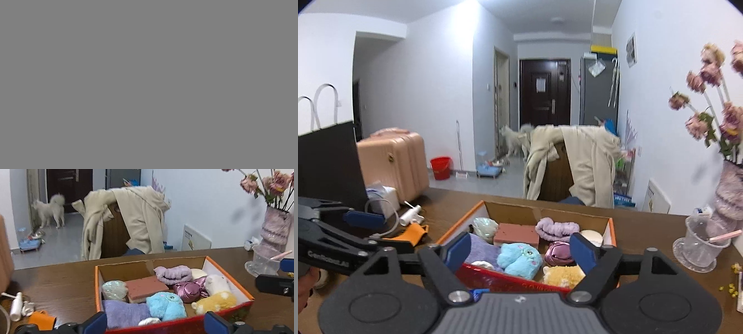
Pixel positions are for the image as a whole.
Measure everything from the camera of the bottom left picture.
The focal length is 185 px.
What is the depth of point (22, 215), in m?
2.241
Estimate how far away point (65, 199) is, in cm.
389.3
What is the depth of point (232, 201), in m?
1.012
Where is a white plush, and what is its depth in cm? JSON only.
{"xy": [217, 284], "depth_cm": 41.9}
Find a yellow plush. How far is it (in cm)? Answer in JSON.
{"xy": [216, 304], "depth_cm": 37.6}
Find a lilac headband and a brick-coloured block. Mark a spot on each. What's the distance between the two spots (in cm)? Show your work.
Lilac headband: at (174, 273), depth ≈ 47.6 cm
Brick-coloured block: at (148, 288), depth ≈ 44.4 cm
Difference in the image plane ≈ 7.5 cm
Depth difference = 47.6 − 44.4 = 3.2 cm
Straight-line distance = √(difference in the image plane² + depth difference²) = √(7.5² + 3.2²) = 8.2 cm
